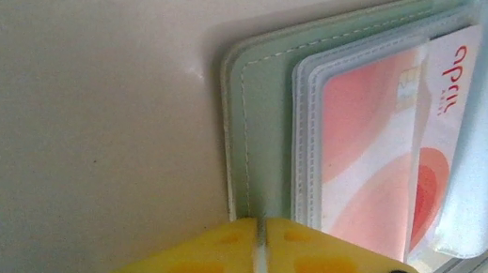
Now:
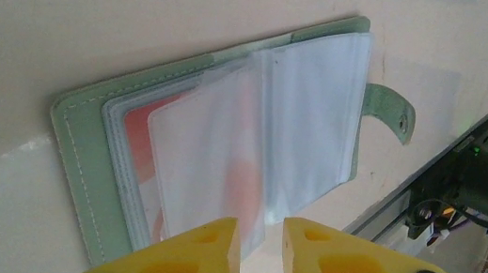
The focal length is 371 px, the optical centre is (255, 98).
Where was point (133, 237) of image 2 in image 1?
hidden
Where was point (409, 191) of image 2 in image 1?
out of view
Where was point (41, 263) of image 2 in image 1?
hidden
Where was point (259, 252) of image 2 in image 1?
hidden
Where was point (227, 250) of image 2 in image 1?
on the gripper
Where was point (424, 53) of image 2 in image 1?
out of view
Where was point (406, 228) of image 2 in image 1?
out of view
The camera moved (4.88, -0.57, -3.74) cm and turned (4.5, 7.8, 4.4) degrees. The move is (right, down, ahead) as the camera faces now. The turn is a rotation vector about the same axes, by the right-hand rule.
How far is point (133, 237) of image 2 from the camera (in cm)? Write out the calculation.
Match in image 1: hidden, so can't triangulate
Estimated depth ~ 13.9 cm
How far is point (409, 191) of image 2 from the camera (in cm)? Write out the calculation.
Match in image 1: out of view, so can't triangulate
Estimated depth ~ 33.7 cm
